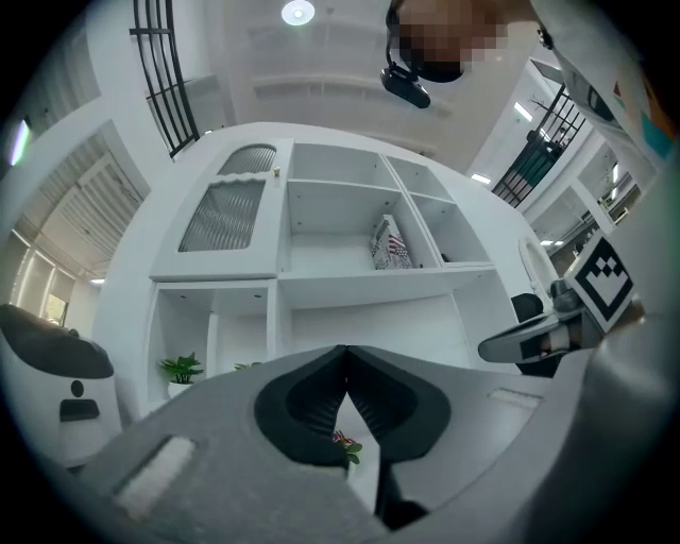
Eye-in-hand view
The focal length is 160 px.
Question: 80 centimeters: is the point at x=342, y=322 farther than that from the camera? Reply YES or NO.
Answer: NO

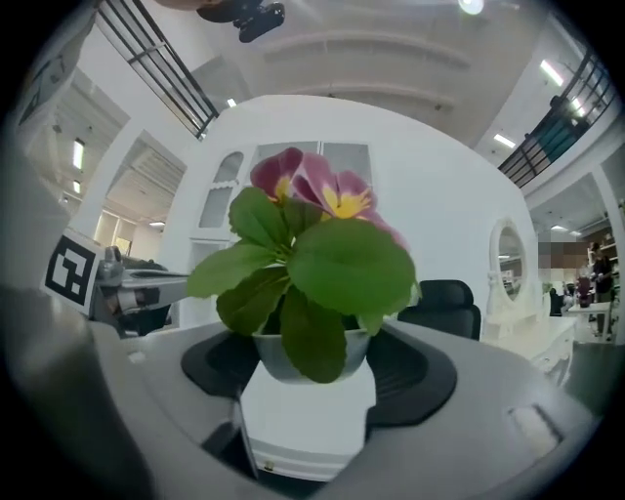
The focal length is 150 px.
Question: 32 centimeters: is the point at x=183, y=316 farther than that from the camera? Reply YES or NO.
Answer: YES

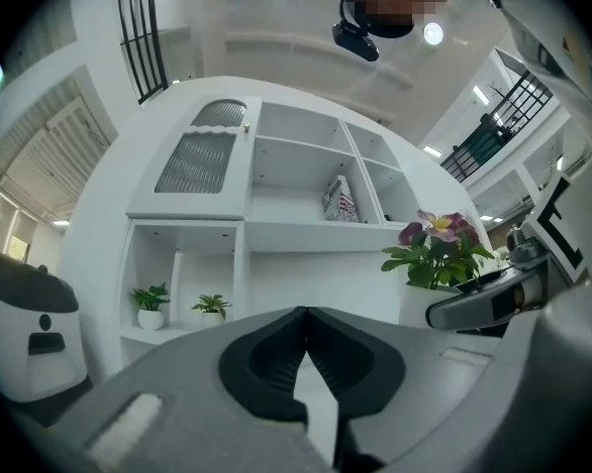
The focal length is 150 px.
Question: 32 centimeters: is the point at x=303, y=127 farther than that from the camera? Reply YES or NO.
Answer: YES

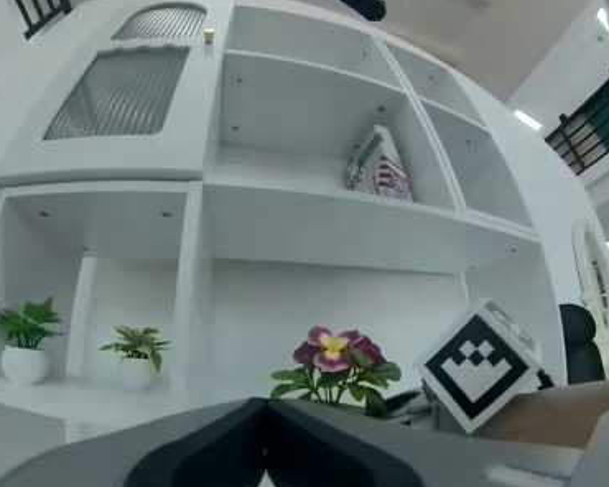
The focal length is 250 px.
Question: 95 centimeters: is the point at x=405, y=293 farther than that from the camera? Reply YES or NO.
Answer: NO

